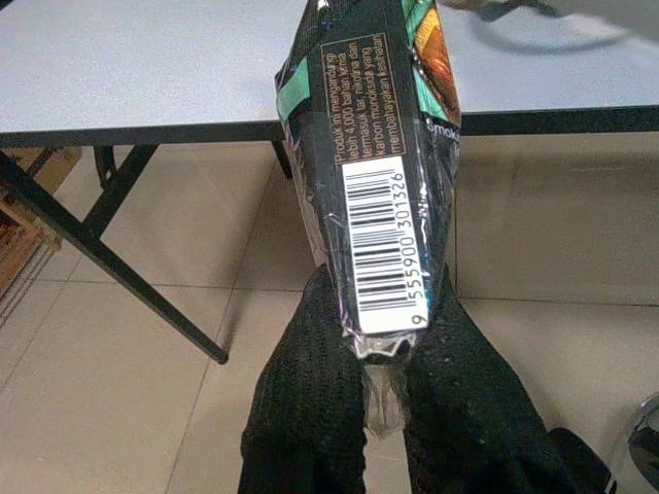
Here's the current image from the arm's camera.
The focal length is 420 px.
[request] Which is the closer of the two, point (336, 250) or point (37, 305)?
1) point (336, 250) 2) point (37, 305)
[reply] 1
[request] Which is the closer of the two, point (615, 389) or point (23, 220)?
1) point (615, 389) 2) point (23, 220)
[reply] 1
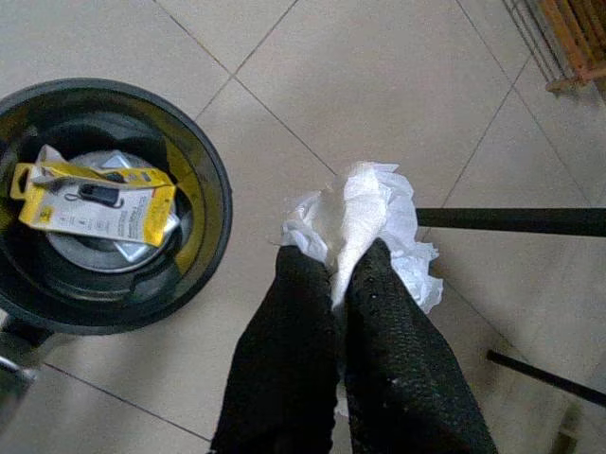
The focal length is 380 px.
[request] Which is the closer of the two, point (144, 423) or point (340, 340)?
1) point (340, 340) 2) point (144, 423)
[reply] 1
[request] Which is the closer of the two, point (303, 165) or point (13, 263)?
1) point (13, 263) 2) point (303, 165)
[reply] 1
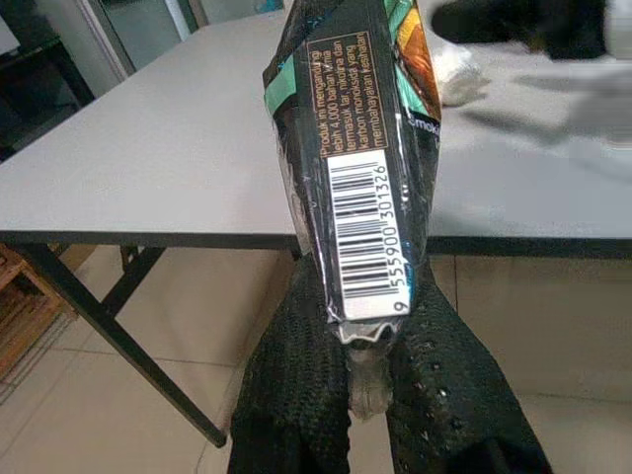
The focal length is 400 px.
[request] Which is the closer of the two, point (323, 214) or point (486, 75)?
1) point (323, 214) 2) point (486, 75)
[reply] 1
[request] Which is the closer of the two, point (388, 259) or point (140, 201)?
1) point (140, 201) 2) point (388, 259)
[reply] 2
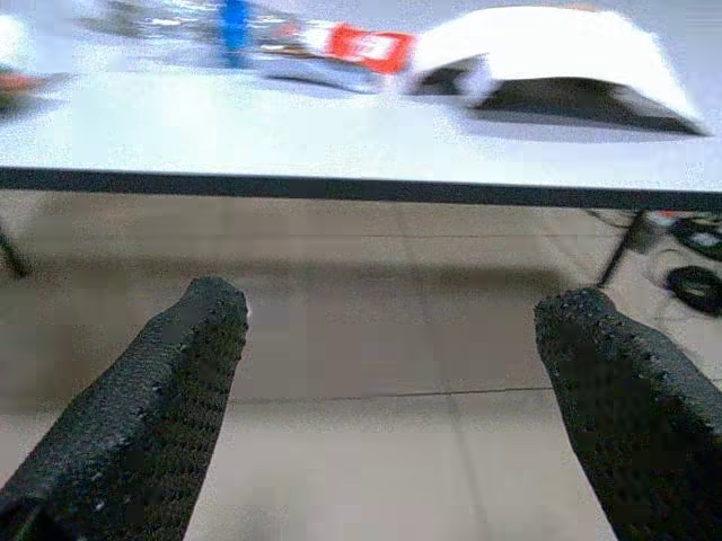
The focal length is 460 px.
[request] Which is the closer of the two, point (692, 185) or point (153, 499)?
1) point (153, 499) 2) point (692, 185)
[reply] 1
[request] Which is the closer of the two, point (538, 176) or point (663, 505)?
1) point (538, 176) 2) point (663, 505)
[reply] 2
